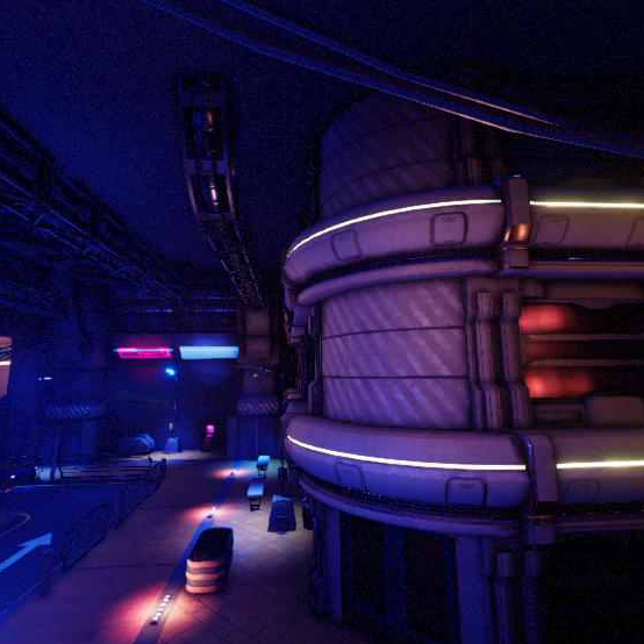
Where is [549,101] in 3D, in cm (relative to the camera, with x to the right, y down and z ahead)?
(523, -509, 863)

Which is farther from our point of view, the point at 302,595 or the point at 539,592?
the point at 302,595

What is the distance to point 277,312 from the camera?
1034 inches

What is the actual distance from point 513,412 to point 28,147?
39.4 feet

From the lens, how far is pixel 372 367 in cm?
816

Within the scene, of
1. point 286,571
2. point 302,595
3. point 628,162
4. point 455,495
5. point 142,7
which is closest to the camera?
point 455,495

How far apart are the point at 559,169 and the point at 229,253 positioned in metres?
9.96

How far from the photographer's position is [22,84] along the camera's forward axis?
28.2 ft

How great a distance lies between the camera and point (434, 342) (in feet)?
25.2

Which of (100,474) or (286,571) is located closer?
(286,571)

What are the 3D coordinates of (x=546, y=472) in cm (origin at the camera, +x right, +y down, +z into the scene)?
(368, 246, 622)

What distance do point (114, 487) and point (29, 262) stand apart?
1452 cm

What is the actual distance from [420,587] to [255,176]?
41.4 ft

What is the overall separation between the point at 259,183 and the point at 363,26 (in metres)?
6.90

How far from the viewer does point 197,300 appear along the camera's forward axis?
27874 mm

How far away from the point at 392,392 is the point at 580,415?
374cm

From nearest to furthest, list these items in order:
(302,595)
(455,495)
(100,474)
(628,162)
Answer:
(455,495) < (628,162) < (302,595) < (100,474)

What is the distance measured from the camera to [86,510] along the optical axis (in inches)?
651

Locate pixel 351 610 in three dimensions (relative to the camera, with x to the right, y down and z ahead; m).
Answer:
(0.68, 6.70, 8.76)

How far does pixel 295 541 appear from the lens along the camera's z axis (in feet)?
42.9

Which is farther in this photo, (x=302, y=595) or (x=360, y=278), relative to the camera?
(x=302, y=595)

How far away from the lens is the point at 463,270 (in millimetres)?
7135

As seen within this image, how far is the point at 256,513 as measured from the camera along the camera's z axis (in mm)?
15642
